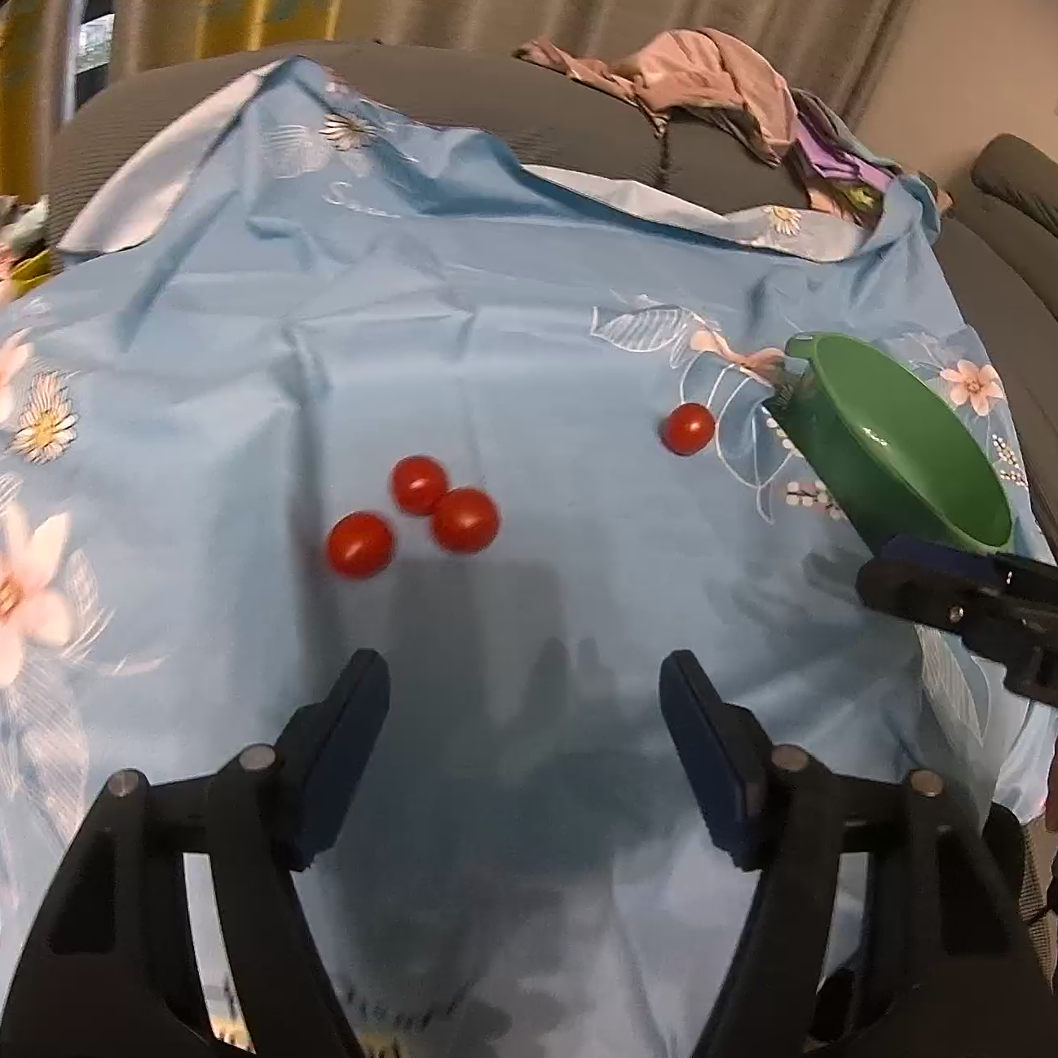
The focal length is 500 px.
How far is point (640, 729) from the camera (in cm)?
18.1
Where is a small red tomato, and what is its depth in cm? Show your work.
Position in the image: (419, 478)
Edge pixels: (419, 455), (419, 515)
Size in pixels = 515 - 455 = 60 px
Real size ≈ 2.7 cm
Depth = focal length × real size / size in pixels = 500 × 2.7 / 60 = 22.5 cm
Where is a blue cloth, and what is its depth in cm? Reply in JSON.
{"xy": [356, 287], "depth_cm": 28.1}
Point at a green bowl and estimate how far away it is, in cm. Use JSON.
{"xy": [927, 456], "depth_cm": 33.4}
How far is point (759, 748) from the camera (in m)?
0.08
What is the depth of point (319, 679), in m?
0.16
